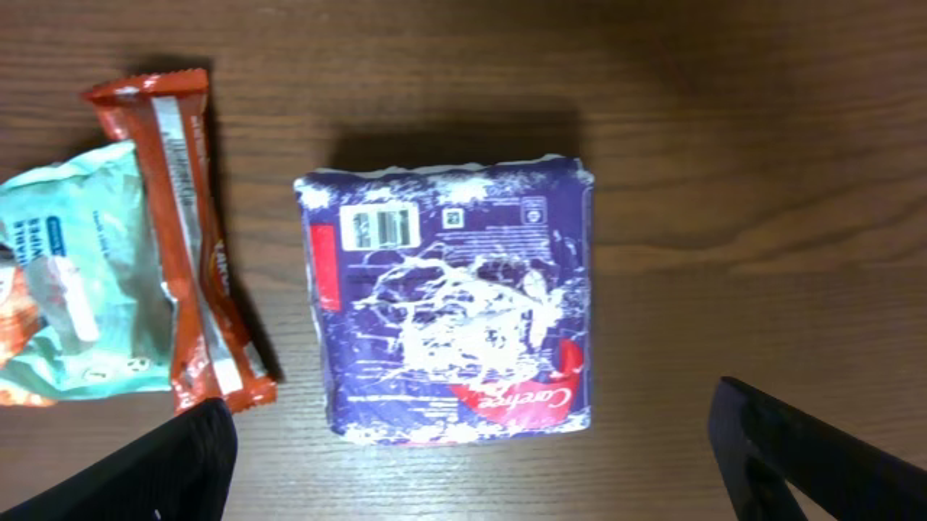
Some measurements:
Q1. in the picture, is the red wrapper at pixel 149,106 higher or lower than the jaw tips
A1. higher

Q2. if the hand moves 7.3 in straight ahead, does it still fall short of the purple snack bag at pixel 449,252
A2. no

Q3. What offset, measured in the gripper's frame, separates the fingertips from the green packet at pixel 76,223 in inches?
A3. left 6.7 in, up 0.0 in and forward 4.7 in

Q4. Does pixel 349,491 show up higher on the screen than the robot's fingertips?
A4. no

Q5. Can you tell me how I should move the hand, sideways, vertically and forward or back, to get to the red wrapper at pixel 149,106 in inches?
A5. left 5.6 in, up 1.8 in and forward 5.9 in

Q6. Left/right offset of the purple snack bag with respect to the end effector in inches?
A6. left 0.2 in

